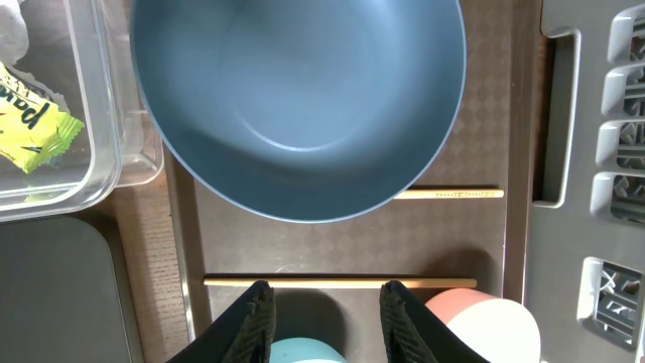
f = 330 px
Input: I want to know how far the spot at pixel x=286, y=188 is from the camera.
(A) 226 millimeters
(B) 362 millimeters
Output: (A) 226 millimeters
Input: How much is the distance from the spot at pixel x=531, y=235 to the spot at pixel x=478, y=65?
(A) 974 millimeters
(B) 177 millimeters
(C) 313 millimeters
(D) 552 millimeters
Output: (B) 177 millimeters
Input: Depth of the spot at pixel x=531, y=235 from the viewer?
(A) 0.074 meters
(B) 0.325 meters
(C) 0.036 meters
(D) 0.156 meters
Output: (B) 0.325 meters
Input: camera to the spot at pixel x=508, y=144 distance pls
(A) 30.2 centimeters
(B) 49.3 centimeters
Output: (A) 30.2 centimeters
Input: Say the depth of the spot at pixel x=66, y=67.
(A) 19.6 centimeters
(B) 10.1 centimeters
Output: (A) 19.6 centimeters
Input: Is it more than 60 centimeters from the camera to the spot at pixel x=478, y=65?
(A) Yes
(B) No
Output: (B) No
